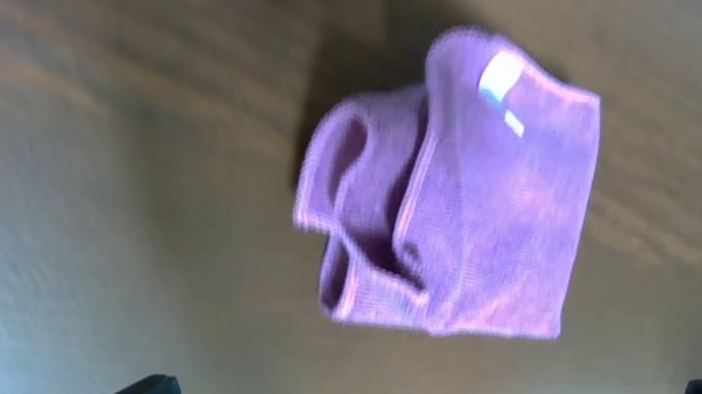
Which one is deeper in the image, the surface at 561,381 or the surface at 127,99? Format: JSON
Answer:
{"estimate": "surface at 561,381"}
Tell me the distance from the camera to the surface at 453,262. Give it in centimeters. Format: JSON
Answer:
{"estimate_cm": 21.9}
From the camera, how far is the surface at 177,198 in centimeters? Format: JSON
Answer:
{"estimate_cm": 22.5}
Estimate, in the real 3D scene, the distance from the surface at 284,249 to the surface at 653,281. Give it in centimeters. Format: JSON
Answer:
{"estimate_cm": 27.8}
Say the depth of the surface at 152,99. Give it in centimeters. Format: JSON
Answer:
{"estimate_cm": 22.0}
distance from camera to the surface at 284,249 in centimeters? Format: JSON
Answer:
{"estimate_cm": 24.4}
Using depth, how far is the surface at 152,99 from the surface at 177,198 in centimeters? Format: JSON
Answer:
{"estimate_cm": 3.9}
